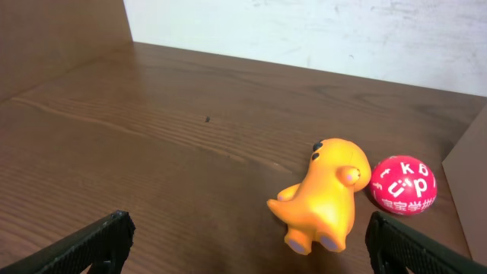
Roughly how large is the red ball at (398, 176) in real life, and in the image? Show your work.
True size ~ 6.0 cm
Opposite edges: (389, 157), (417, 212)
Size in the image = sqrt((417 - 389)**2 + (212 - 157)**2) = 62 px
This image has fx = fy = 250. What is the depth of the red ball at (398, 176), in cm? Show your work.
Distance = focal length * true size / size in the image = 250 * 6.0 / 62 = 24.2 cm
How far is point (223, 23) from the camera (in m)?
0.591
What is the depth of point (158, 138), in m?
0.367
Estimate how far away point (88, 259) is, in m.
0.072
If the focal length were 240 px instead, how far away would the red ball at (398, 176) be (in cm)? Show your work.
Distance = focal length * true size / size in the image = 240 * 6.0 / 62 = 23.2 cm
